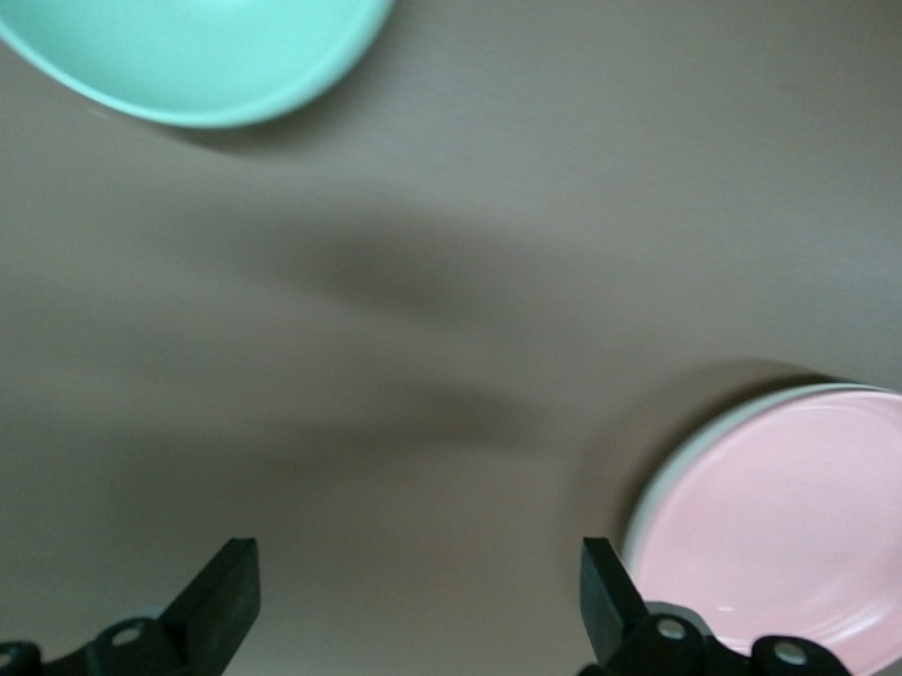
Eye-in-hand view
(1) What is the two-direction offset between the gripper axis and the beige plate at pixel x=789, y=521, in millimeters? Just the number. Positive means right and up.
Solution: (197, -49)
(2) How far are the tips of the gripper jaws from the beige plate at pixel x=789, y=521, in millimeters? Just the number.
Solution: 243
